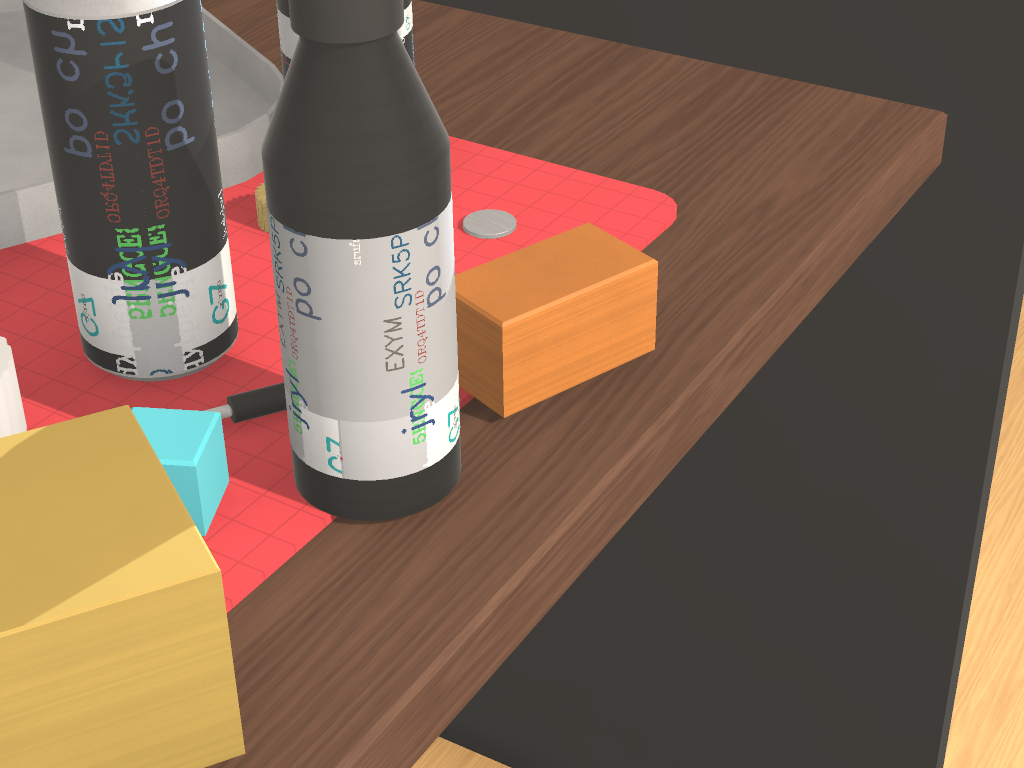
**Question:** Using depth, how far is the block at (553, 317) from the coin at (489, 224)? A rough figure will do.
**Answer:** 5 inches

**Question:** Next, the distance between the spot at (692, 67) and the bottle at (363, 266). A rough figure will do.
**Answer:** 15 inches

**Question:** What's the depth to the coin at (489, 224)? A rough figure will do.
**Answer:** 27 inches

